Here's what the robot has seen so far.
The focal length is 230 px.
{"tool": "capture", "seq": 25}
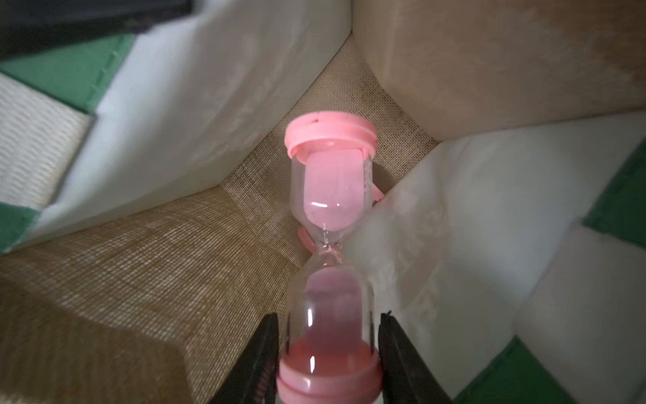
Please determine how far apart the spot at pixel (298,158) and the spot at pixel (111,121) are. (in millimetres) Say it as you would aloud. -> Sixty-one millimetres.
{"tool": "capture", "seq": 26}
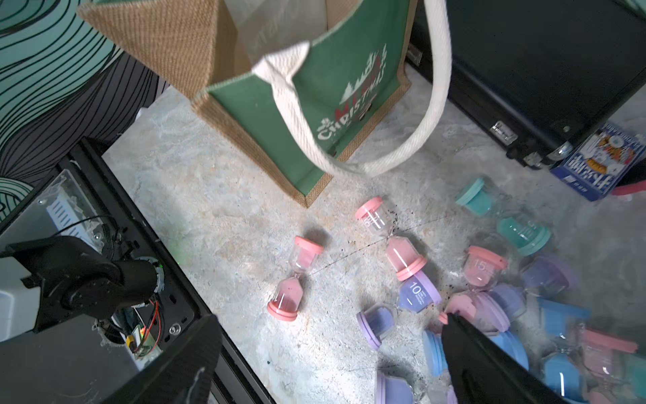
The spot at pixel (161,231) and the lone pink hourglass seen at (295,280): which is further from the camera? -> The spot at pixel (161,231).
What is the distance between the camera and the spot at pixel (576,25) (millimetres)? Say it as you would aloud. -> Two hundred ninety-two millimetres.
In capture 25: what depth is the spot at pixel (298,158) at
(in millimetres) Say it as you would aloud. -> Eighty-eight millimetres.
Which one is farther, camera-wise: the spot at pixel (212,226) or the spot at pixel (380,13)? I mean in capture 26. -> The spot at pixel (212,226).
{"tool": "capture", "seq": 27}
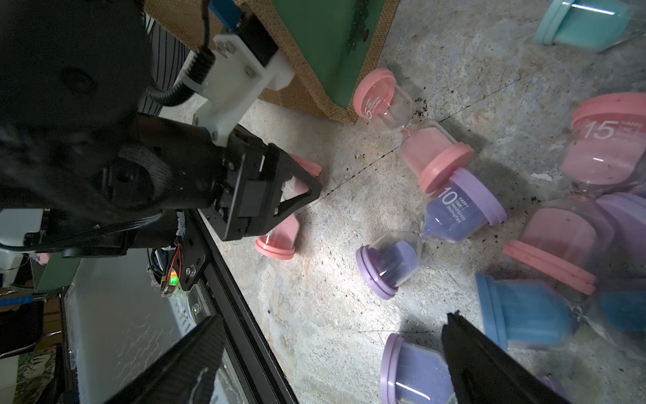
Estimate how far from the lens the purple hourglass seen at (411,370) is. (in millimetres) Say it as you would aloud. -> One hundred sixty-one millimetres.
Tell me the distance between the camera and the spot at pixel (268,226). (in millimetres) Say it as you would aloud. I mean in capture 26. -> Three hundred sixty-seven millimetres.
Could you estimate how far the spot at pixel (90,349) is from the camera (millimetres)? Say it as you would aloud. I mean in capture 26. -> Three hundred sixty-two millimetres.
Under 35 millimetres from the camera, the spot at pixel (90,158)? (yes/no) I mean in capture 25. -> No.
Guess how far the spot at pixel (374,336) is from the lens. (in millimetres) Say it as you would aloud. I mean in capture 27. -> Two hundred seven millimetres.
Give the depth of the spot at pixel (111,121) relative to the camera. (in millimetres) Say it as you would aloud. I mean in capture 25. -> Seventy-three millimetres.
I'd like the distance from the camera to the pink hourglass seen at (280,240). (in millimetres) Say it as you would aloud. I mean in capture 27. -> Two hundred forty-four millimetres.
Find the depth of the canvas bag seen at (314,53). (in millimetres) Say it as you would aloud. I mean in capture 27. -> One hundred eighty-two millimetres.
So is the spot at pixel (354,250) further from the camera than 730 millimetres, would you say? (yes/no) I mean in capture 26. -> No.
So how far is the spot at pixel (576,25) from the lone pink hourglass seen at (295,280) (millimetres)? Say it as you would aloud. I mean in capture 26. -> Four hundred eighty-six millimetres.
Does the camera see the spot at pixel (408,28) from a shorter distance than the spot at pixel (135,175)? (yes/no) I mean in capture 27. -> No.
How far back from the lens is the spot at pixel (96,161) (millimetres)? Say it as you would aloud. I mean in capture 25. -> Seventy-seven millimetres.
